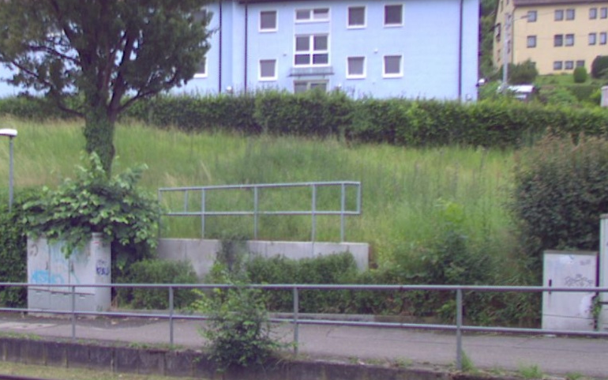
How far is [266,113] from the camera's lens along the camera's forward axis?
3439 cm

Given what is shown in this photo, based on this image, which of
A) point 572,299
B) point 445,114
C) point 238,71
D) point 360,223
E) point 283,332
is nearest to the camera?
point 283,332

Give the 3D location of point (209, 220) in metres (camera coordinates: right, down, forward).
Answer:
(-1.84, 0.56, 15.56)

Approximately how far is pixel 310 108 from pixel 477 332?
2352 cm

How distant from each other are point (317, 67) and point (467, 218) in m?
34.4

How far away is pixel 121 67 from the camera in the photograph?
74.0 ft

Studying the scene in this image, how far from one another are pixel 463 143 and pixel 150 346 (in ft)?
81.4

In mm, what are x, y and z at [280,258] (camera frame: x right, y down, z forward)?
(-418, 1152, 13845)

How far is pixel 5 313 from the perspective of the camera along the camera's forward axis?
15182 mm

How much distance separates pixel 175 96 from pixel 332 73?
39.4 ft

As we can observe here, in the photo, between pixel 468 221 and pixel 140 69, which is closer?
pixel 468 221

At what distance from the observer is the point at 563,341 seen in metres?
10.2

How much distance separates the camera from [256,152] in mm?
28783

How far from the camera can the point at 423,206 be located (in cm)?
1426

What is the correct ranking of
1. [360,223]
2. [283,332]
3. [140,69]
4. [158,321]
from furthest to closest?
[140,69]
[360,223]
[158,321]
[283,332]

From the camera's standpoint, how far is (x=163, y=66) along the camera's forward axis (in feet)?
73.0

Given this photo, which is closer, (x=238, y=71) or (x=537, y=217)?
(x=537, y=217)

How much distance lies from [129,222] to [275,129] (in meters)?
19.2

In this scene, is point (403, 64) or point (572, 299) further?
point (403, 64)

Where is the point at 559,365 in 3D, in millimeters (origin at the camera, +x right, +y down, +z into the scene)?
(2532, 1754, 8807)

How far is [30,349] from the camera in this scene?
1214cm

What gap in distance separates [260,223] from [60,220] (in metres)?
4.04

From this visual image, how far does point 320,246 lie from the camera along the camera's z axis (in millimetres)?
13883
